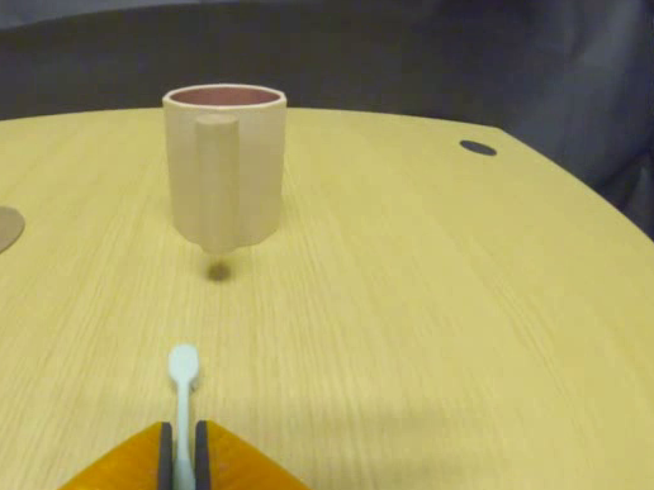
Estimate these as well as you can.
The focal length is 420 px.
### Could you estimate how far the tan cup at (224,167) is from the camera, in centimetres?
The camera is 20.9 cm from the tan cup at (224,167).

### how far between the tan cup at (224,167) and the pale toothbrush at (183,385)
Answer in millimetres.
Estimated: 128 mm.

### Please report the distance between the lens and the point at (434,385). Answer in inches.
That's 7.7 in.

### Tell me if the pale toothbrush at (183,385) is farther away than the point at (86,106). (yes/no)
no

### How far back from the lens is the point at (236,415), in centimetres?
Roughly 16.1 cm.

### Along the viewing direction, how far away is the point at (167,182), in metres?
0.338 m or so.

